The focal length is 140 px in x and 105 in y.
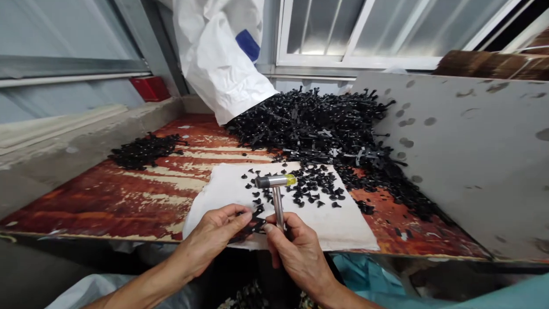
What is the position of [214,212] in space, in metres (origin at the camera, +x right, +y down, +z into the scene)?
(-0.094, 0.118, 0.204)

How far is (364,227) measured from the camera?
27.8 centimetres

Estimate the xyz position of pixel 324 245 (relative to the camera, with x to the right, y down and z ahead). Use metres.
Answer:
(0.087, 0.213, 0.250)

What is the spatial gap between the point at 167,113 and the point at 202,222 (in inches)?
30.68

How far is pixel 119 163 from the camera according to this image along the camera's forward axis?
0.405 meters

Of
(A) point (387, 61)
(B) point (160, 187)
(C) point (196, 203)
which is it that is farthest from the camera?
(A) point (387, 61)

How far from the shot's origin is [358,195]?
14.31 inches

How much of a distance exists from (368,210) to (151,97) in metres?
1.016

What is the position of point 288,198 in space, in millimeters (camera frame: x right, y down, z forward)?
(29, 131, 312)

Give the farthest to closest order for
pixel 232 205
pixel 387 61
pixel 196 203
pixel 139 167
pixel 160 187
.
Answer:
pixel 387 61, pixel 139 167, pixel 160 187, pixel 196 203, pixel 232 205

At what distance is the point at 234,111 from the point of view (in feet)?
1.527

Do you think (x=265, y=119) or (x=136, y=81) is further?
(x=136, y=81)

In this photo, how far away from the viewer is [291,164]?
0.418 meters

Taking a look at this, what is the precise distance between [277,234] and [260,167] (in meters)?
0.227

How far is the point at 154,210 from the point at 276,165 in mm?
319

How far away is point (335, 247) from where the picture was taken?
0.821ft

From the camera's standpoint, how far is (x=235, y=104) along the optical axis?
0.454 m

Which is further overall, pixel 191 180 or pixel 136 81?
pixel 136 81

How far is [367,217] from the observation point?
31.4cm

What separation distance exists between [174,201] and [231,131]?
428mm

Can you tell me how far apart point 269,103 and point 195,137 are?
361mm

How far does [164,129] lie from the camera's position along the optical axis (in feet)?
1.970
